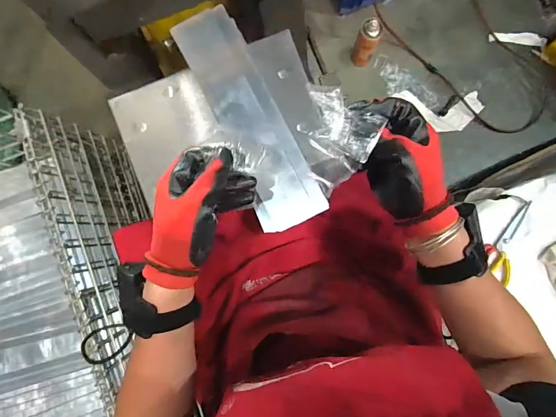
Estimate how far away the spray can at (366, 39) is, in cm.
104.2
